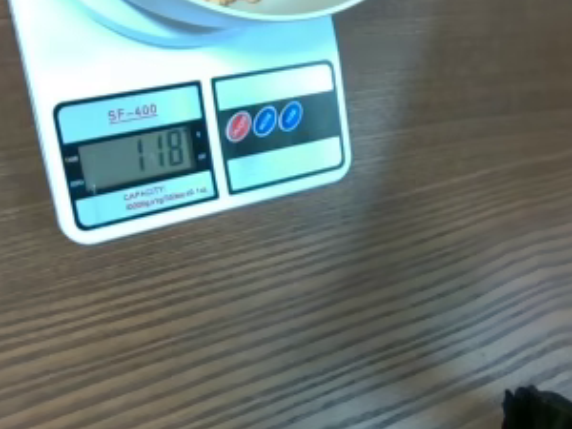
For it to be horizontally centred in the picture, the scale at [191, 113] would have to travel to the right.
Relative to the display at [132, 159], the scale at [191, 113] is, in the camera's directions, 2.5 cm right, 2.1 cm up and 1.0 cm forward.
